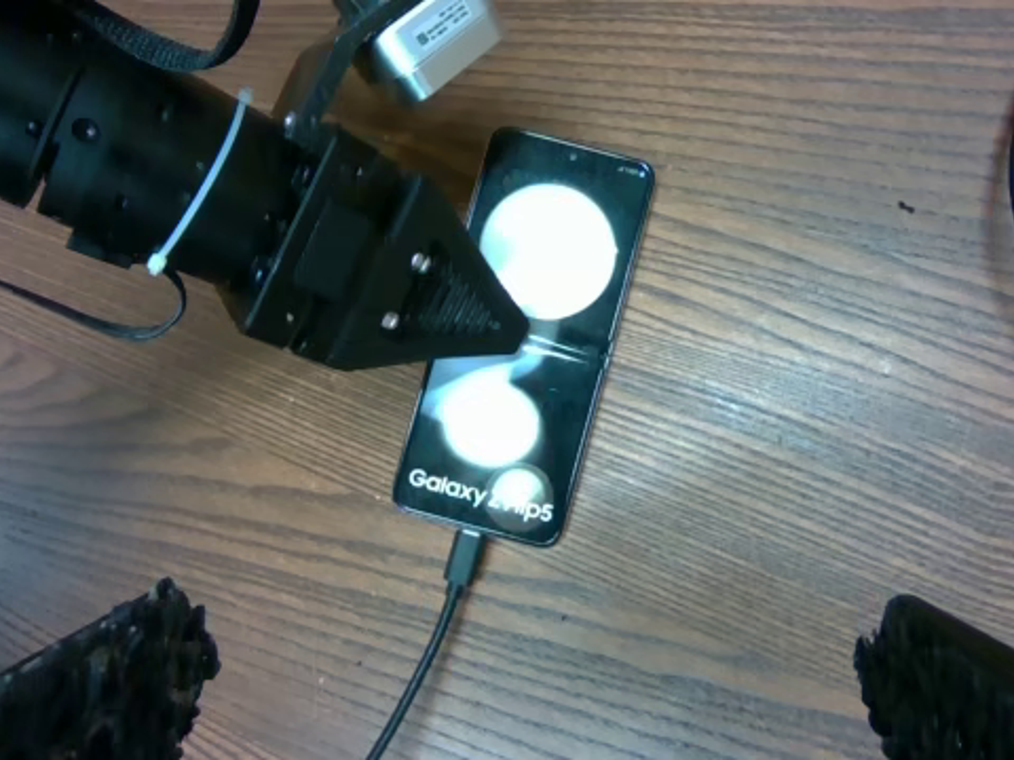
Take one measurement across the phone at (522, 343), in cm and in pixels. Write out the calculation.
True span ≈ 16.8 cm
Opposite edges: (474, 528), (575, 144)
Span in pixels = sqrt((575 - 474)^2 + (528 - 144)^2) = 397 px
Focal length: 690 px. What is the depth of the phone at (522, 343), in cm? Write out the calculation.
Distance from the camera = focal length * true span / span in pixels = 690 * 16.8 / 397 = 29.2 cm
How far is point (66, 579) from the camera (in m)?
0.338
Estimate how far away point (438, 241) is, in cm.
22.4
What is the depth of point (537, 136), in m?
0.298
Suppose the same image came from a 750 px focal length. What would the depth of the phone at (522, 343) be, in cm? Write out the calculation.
Distance from the camera = focal length * true span / span in pixels = 750 * 16.8 / 397 = 31.7 cm
